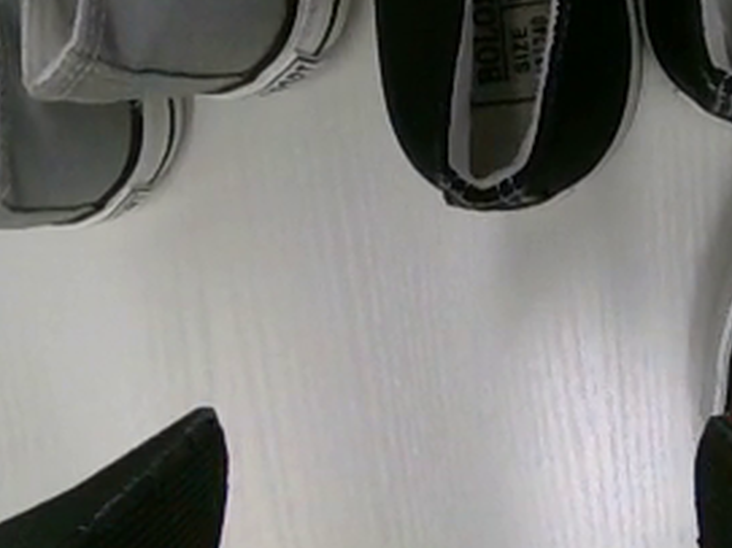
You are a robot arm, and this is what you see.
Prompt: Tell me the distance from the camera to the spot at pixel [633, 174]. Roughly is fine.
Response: The estimated depth of the spot at pixel [633, 174] from the camera is 0.28 meters.

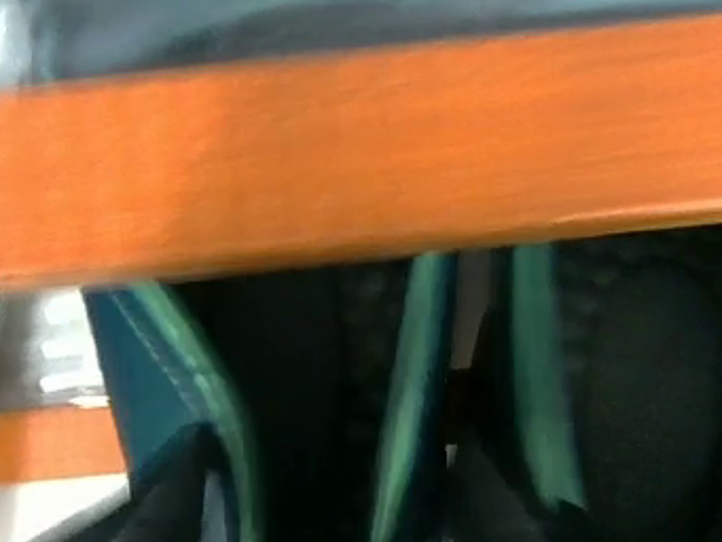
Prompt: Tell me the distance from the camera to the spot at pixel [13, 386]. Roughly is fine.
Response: The estimated depth of the spot at pixel [13, 386] from the camera is 0.21 meters.

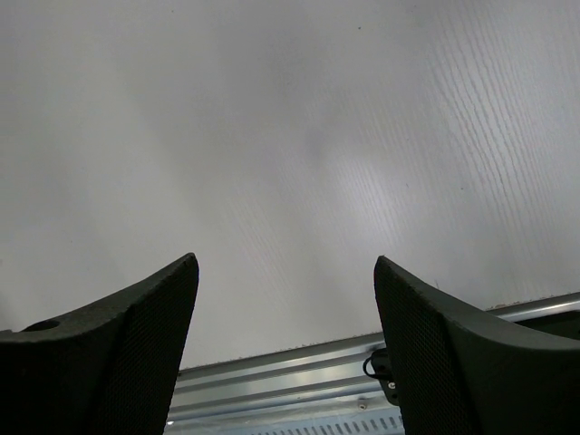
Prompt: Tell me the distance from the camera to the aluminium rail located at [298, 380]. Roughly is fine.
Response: The estimated depth of the aluminium rail located at [298, 380] from the camera is 0.41 meters.

